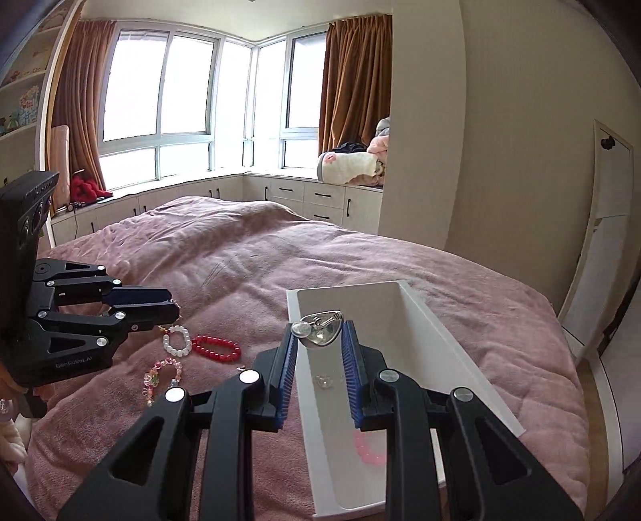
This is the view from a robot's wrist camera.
[INFO] camera depth of the spot at (208, 360) (metres): 0.318
[INFO] camera range to the spot at (200, 72) (metres): 1.779
[INFO] the spot at (174, 202) camera depth (metres): 1.122
[INFO] the spot at (442, 330) or the spot at (415, 264) in front: spot at (442, 330)
[INFO] camera-nearest of the spot at (251, 109) and the spot at (406, 78): spot at (406, 78)
[INFO] real distance the spot at (200, 72) to the spot at (406, 78) (metres): 2.241
